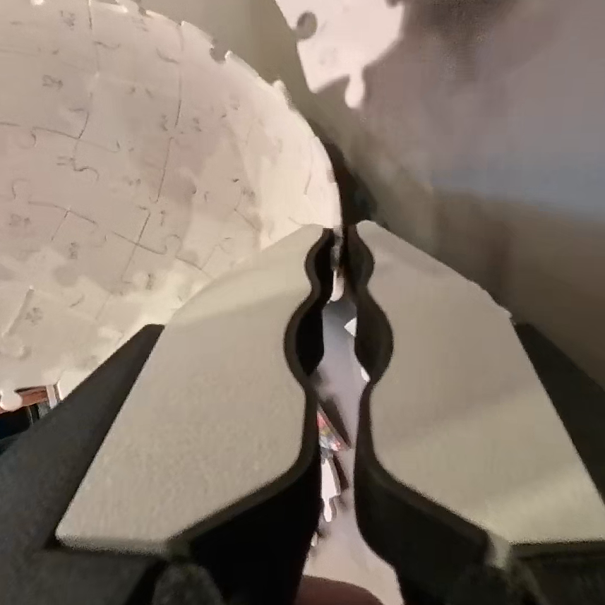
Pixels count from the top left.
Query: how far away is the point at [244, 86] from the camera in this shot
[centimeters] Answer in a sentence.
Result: Along the camera's viewing axis, the point at [244, 86] is 15.2 centimetres out.
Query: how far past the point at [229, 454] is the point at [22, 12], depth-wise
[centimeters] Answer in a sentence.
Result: Taking the point at [229, 454] as the reference, the point at [22, 12] is farther away by 7.0 centimetres.
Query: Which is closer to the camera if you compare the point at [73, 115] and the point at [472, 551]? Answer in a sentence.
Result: Out of the point at [73, 115] and the point at [472, 551], closest to the camera is the point at [472, 551].
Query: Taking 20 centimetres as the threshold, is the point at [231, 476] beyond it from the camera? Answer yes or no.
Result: No
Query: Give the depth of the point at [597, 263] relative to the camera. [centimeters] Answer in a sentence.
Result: The point at [597, 263] sits 9.6 centimetres from the camera.
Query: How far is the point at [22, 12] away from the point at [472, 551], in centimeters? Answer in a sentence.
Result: The Euclidean distance from the point at [22, 12] to the point at [472, 551] measures 15.7 centimetres.
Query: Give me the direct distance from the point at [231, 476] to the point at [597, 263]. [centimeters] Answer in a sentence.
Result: The actual distance between the point at [231, 476] and the point at [597, 263] is close to 7.0 centimetres.
